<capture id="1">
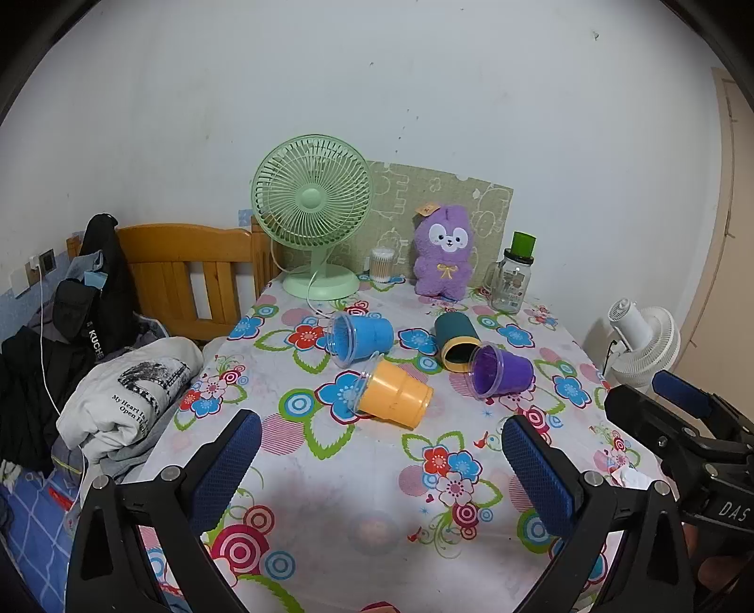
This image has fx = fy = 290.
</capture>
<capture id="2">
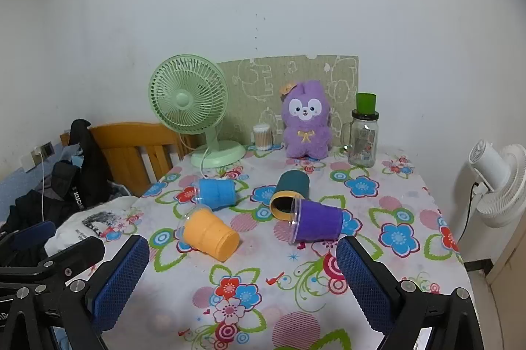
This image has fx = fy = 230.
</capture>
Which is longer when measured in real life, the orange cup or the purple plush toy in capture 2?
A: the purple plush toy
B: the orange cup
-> A
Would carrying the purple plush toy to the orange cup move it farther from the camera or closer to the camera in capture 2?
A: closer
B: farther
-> A
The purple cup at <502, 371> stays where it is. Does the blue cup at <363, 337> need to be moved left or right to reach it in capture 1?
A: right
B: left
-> A
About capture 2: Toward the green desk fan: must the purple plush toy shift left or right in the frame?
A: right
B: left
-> B
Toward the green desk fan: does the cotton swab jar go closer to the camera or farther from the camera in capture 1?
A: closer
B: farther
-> A
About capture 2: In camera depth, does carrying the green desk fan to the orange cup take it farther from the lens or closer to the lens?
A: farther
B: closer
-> B
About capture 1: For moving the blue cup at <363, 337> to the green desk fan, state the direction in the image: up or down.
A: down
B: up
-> B
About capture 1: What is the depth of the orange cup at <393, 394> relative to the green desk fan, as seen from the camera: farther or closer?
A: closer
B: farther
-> A
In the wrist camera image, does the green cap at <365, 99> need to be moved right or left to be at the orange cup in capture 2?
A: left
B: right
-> A
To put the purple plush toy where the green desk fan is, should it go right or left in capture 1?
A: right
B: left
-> B
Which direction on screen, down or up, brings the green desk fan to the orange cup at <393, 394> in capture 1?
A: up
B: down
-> B
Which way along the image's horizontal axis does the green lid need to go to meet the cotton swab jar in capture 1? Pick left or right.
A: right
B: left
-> B
